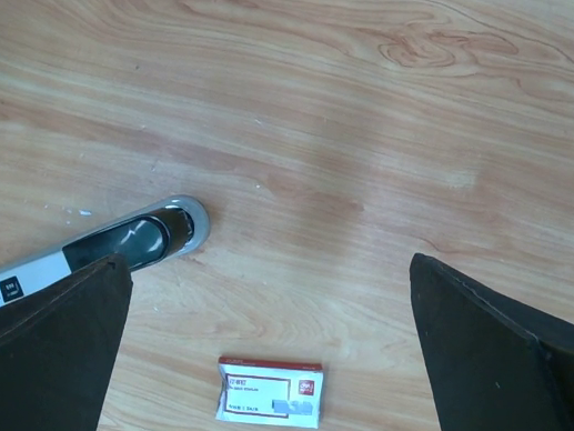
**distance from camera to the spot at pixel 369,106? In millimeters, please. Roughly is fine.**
roughly 296 millimeters

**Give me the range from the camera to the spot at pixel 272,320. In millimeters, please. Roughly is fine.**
roughly 313 millimeters

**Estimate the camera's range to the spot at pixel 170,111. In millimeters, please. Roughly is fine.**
roughly 299 millimeters

